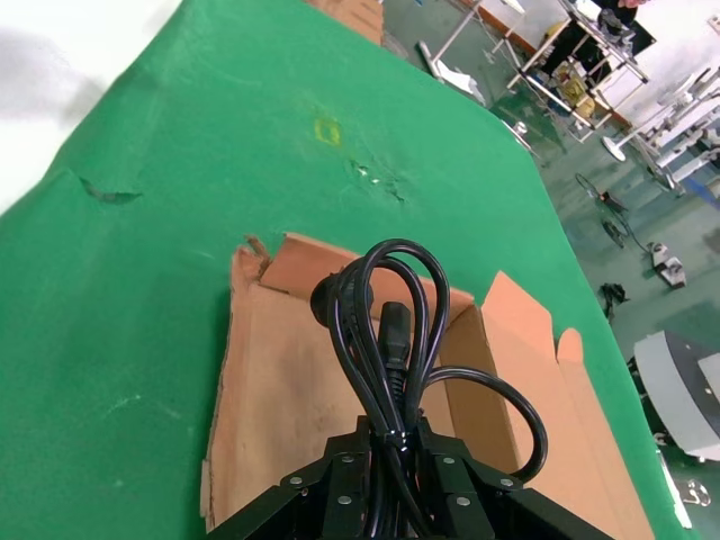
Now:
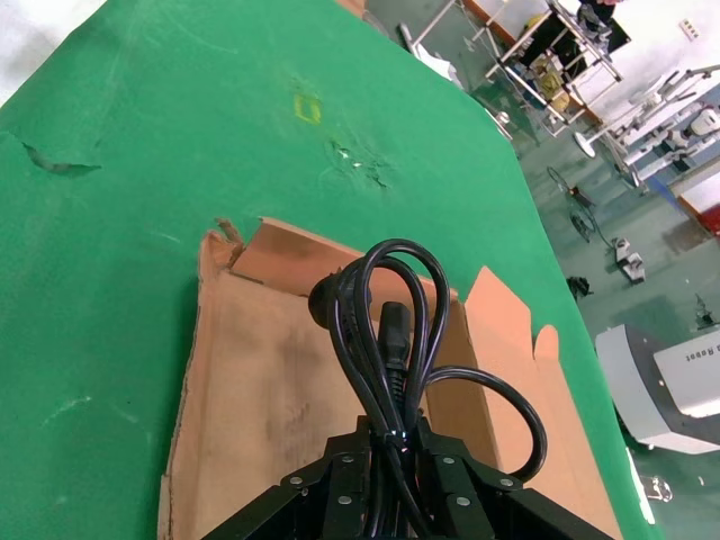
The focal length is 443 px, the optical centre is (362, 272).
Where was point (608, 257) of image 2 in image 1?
[644, 262]
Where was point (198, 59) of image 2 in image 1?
[226, 92]
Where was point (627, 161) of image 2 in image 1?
[660, 163]
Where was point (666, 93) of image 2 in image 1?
[698, 92]
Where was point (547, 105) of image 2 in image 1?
[572, 111]
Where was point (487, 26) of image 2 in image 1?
[506, 37]
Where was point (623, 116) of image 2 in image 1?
[653, 118]
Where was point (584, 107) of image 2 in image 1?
[611, 111]
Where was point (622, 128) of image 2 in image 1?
[653, 130]
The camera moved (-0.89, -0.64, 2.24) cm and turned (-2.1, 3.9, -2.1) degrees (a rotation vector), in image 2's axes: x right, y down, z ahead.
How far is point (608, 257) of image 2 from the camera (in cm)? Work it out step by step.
Match in image 1: (644, 262)
Lens distortion: small
With the camera's turn undone = (644, 262) rotated by (2.1, -3.9, 2.1) degrees = (604, 256)
Parallax in x = 604 - 608 = -4 px, too small to triangulate
Depth ≈ 346.5 cm
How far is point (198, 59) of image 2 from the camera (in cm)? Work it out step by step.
Match in image 1: (226, 92)
Lens distortion: small
With the camera's turn undone = (226, 92) rotated by (2.1, -3.9, 2.1) degrees = (197, 63)
Parallax in y = 63 - 59 = 4 px, too small to triangulate
Depth ≈ 39.3 cm
